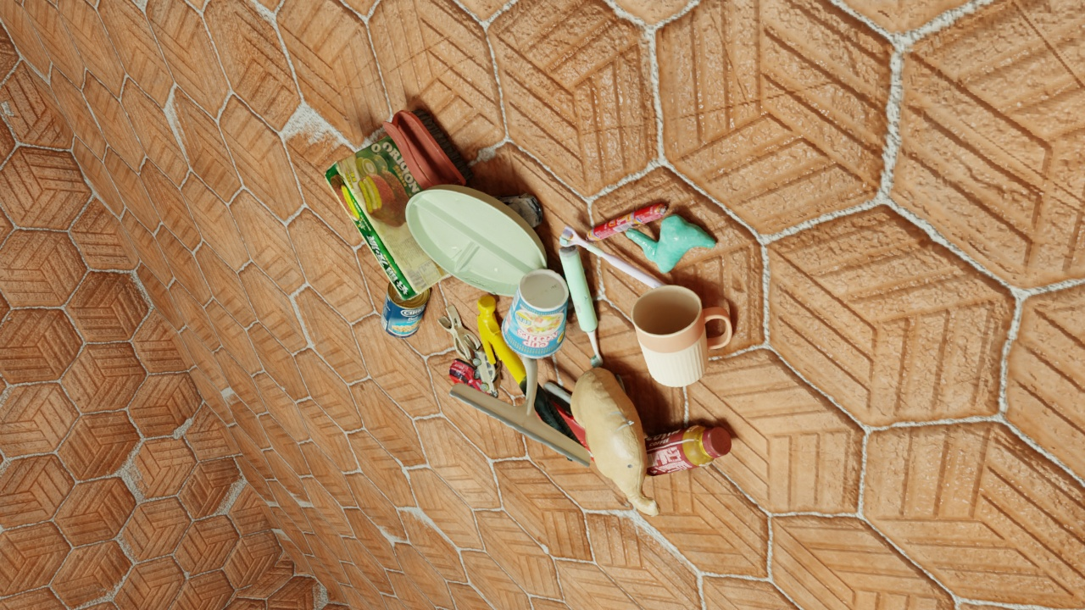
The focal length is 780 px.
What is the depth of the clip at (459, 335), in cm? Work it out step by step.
Edge pixels: (446, 305), (478, 350)
Actual span ≈ 9.8 cm
Span in pixels = √((478 − 446)² + (350 − 305)²) = 55 px
Distance from the camera = focal length × actual span ÷ span in pixels = 780 × 9.8 ÷ 55 = 139.0 cm
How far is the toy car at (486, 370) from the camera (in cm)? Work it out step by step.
Edge pixels: (480, 349), (498, 397)
Actual span ≈ 8.9 cm
Span in pixels = √((498 − 480)² + (397 − 349)²) = 51 px
Distance from the camera = focal length × actual span ÷ span in pixels = 780 × 8.9 ÷ 51 = 136.1 cm
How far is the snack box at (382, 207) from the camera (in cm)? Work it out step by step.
Edge pixels: (356, 151), (433, 286)
Actual span ≈ 24.7 cm
Span in pixels = √((433 − 356)² + (286 − 151)²) = 155 px
Distance from the camera = focal length × actual span ÷ span in pixels = 780 × 24.7 ÷ 155 = 124.3 cm
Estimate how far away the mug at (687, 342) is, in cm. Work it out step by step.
Edge pixels: (680, 285), (680, 387)
Actual span ≈ 12.6 cm
Span in pixels = 387 − 285 = 102 px
Distance from the camera = focal length × actual span ÷ span in pixels = 780 × 12.6 ÷ 102 = 96.4 cm
